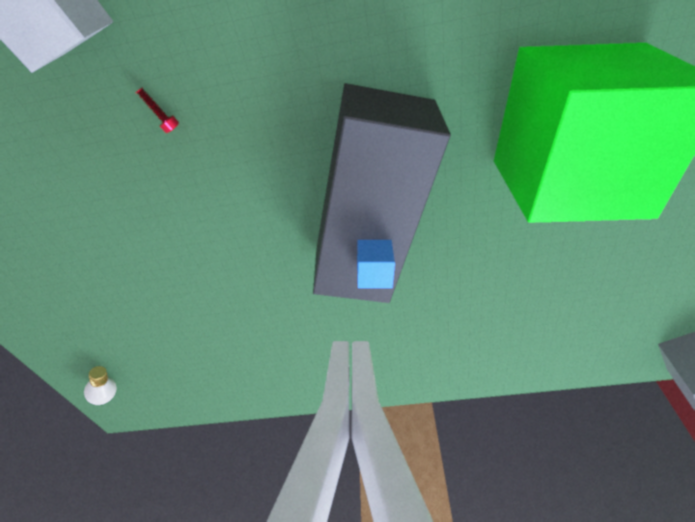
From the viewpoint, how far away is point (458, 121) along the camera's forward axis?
0.227 m

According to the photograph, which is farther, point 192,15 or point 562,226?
point 562,226

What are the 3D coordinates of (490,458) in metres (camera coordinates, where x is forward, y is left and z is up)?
(2.344, -0.818, -1.127)

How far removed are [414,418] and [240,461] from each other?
1238 mm

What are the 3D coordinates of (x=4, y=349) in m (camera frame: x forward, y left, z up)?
(1.634, 1.365, -0.351)

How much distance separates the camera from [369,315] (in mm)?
334

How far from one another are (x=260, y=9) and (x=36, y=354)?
35.5cm

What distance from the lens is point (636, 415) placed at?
2.023 metres

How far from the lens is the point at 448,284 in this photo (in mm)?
311

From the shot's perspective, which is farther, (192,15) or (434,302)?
(434,302)

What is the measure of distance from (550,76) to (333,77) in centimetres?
10.2

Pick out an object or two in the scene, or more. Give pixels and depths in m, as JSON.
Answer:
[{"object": "cube", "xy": [375, 263], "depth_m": 0.211}, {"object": "bulb", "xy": [99, 386], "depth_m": 0.367}, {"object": "bolt", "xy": [157, 111], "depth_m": 0.215}, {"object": "block", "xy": [597, 130], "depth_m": 0.166}, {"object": "box", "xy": [376, 184], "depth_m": 0.202}]

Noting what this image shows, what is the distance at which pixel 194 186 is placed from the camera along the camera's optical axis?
25.2 cm

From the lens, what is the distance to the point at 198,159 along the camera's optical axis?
24.1 cm

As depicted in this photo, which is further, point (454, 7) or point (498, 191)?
point (498, 191)

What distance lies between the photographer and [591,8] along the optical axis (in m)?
0.191

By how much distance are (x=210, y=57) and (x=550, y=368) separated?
375 mm

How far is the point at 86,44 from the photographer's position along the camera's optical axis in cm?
20.0
